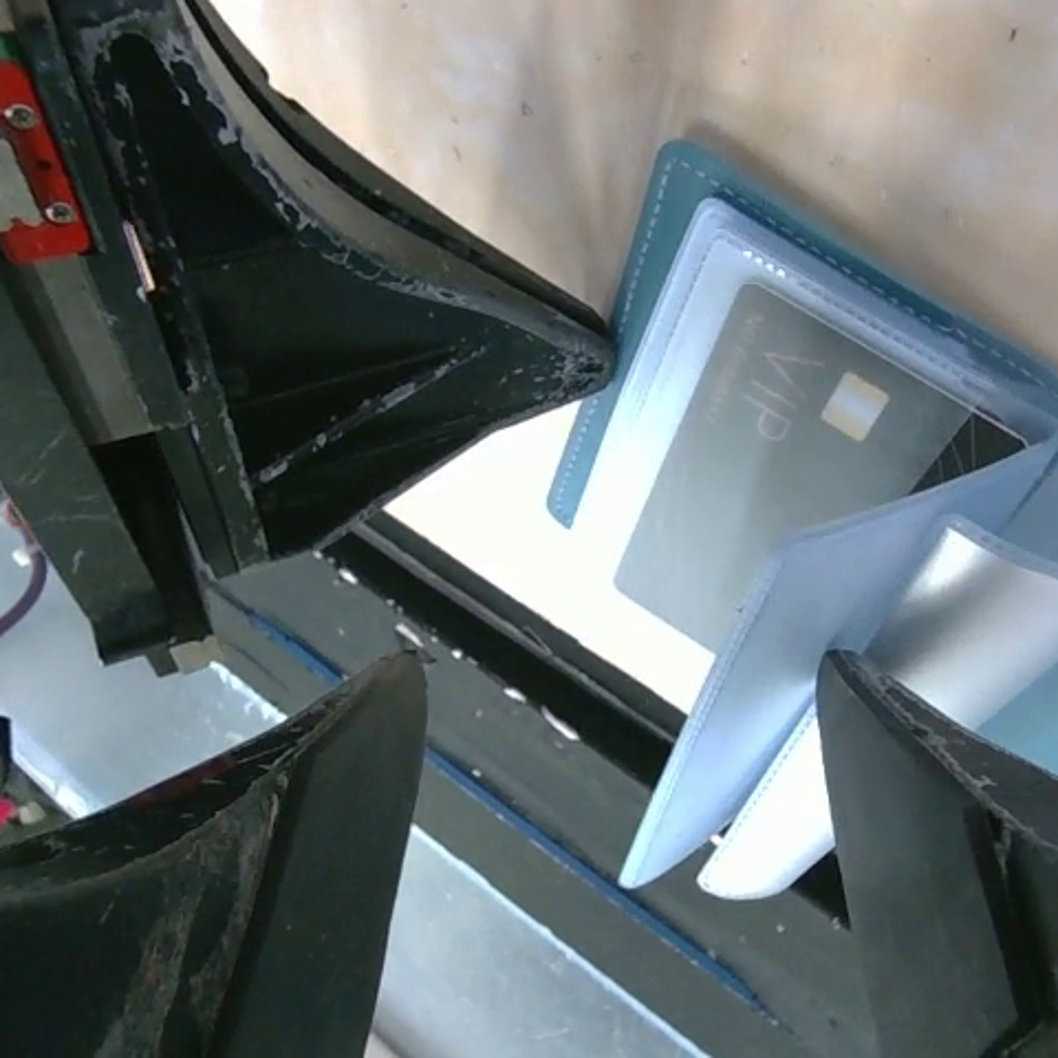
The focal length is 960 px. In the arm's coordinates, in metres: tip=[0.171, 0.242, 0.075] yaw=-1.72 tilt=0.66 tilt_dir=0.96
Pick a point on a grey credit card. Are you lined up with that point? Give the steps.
Grey credit card: at (818, 435)
Spot straight below the gripper: (788, 509)
Error right in the picture ≈ 0.003 m
Error up in the picture ≈ 0.018 m
Picture right, in the arm's axes = (cos(yaw), sin(yaw)) = (cos(-1.72), sin(-1.72)) = (-0.149, -0.989)
Picture up, in the arm's axes = (-sin(yaw), cos(yaw)) = (0.989, -0.149)
Move = error right × picture right + error up × picture up = 0.003 × (-0.149, -0.989) + 0.018 × (0.989, -0.149) = (0.017, -0.006) m
New position = tip + move = (0.171, 0.242) + (0.017, -0.006) = (0.188, 0.236) m
Length of the move = √(0.017² + (-0.006)²) = 0.018 m
Lined up (within 0.02 m)? 0.018 < 0.02, so yes
